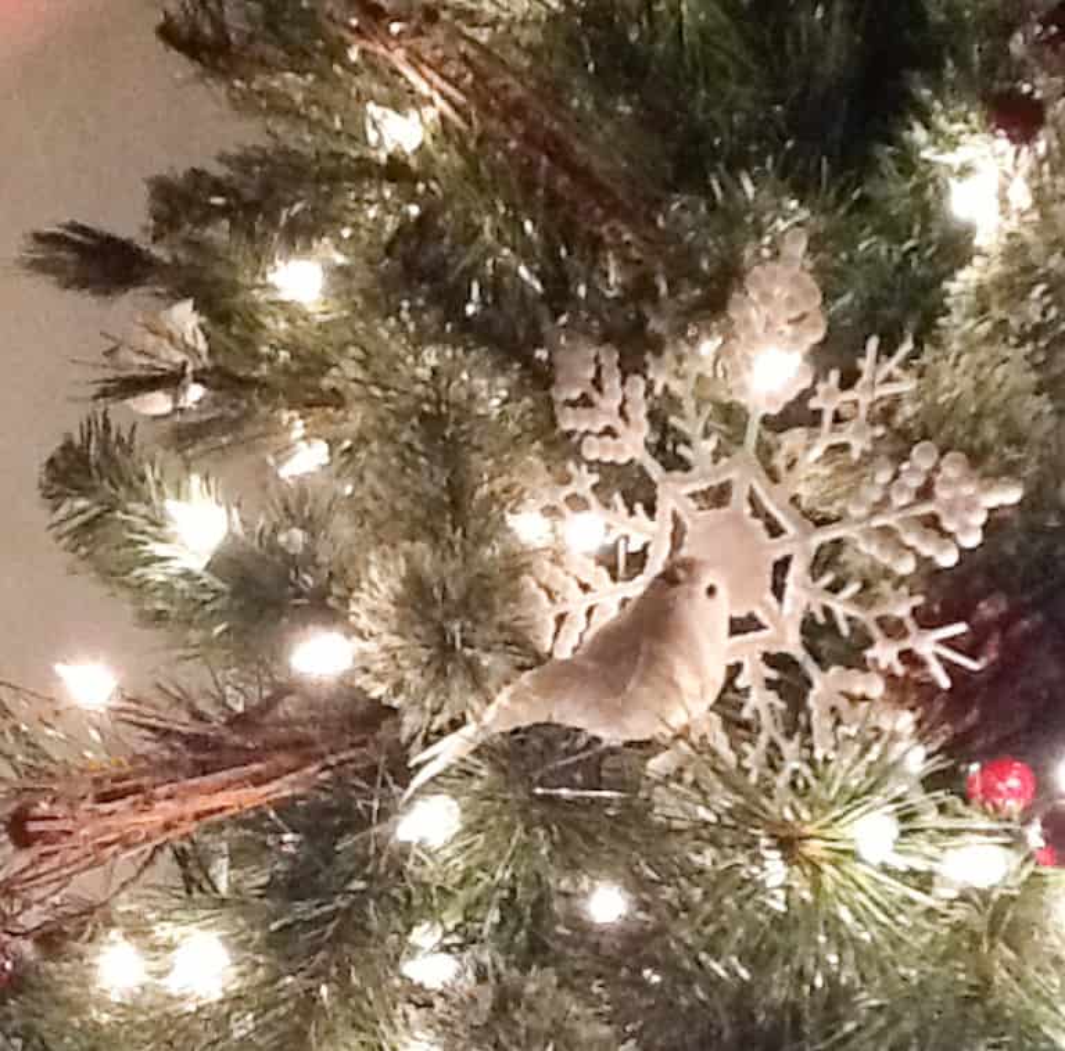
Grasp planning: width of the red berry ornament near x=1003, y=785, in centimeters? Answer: 2 centimeters
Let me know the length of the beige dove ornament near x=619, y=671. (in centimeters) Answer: 10 centimeters
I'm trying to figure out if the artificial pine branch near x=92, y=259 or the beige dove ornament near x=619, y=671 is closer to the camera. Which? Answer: the beige dove ornament
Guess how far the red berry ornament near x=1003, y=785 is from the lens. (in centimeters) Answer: 88 centimeters
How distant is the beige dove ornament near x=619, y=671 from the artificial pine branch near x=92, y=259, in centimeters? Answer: 29 centimeters
